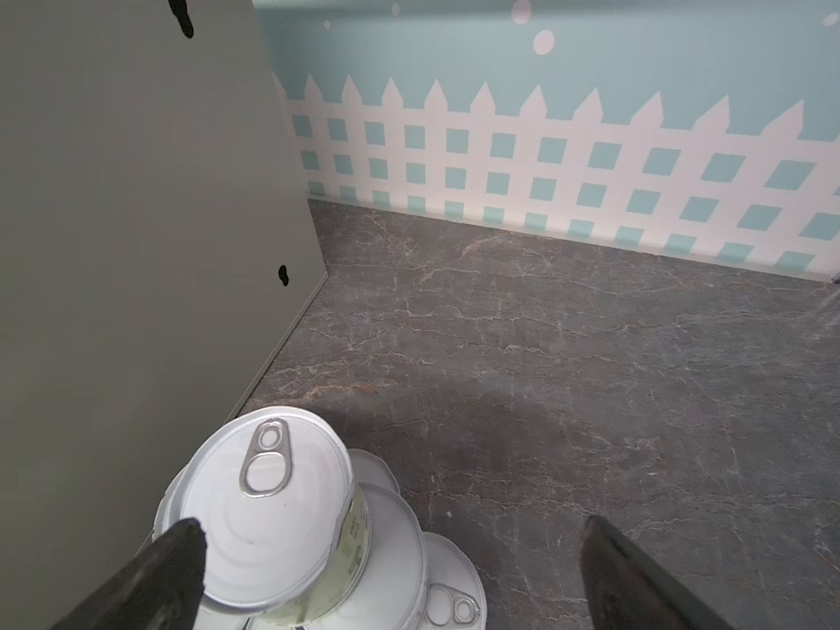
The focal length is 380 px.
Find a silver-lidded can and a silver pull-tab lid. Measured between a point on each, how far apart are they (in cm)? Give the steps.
Silver-lidded can: at (372, 622), depth ~ 17.9 cm
Silver pull-tab lid: at (269, 442), depth ~ 16.9 cm
Offset in the image plane ~ 9.3 cm
Depth offset = 17.9 - 16.9 = 1.0 cm
Straight-line distance = sqrt(offset in the image plane**2 + depth offset**2) = sqrt(9.3**2 + 1.0**2) = 9.4 cm
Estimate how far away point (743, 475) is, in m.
0.315
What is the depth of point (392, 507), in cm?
20.6
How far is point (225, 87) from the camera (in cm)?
29.0
